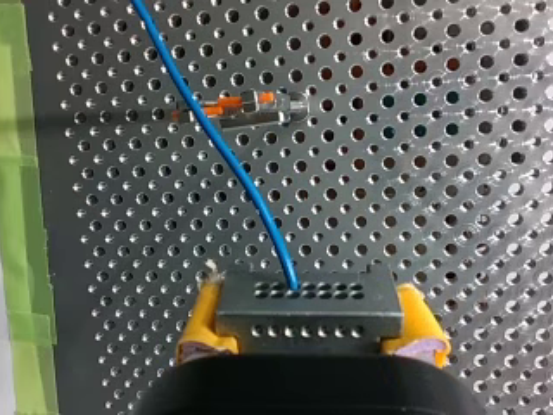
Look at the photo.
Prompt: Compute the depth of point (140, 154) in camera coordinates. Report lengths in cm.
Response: 38.3 centimetres

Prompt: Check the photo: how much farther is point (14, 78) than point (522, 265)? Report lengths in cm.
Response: 5.6 centimetres

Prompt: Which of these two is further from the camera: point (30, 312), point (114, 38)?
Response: Point (30, 312)

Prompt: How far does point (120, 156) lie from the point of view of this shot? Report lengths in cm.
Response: 38.8 centimetres

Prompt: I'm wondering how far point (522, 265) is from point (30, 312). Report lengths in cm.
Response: 37.7 centimetres

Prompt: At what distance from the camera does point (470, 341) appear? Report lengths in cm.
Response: 35.6 centimetres

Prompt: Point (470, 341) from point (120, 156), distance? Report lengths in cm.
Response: 28.3 centimetres

